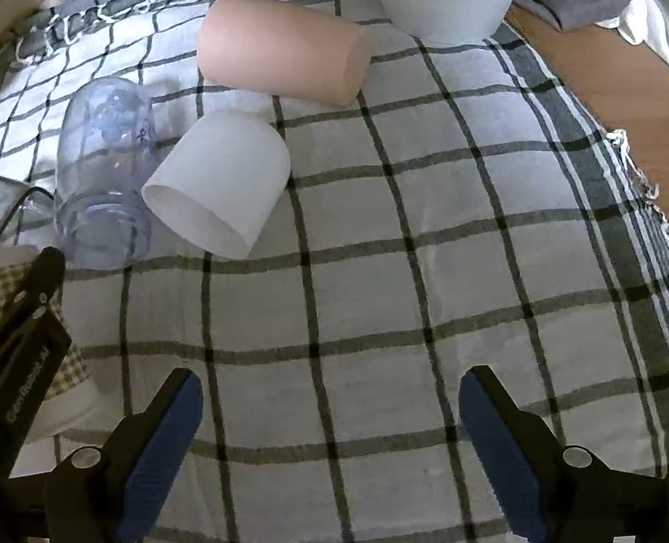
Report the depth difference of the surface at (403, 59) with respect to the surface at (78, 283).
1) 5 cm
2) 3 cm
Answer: 1
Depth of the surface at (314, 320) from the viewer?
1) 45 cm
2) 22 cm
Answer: 2
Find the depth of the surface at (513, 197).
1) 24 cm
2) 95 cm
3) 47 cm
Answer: 1
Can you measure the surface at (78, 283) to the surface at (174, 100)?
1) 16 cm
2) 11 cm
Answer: 1
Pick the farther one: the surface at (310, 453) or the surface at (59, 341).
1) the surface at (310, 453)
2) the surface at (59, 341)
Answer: 1
